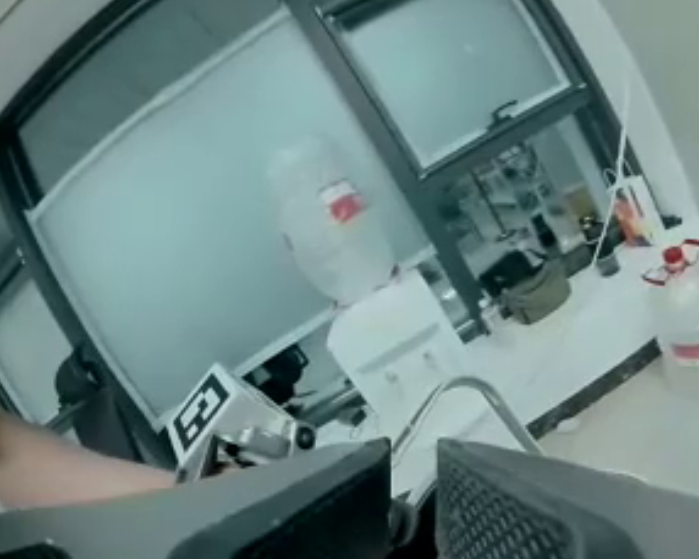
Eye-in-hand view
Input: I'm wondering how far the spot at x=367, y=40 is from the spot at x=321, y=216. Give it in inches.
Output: 37.1 in
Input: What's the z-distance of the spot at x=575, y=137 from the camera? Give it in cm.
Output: 146.2 cm
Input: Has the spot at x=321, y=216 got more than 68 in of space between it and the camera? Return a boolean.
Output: false
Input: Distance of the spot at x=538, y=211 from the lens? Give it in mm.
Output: 1573 mm
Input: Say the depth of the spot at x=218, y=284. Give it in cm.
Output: 158.0 cm
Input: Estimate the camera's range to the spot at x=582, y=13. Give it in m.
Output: 1.045 m
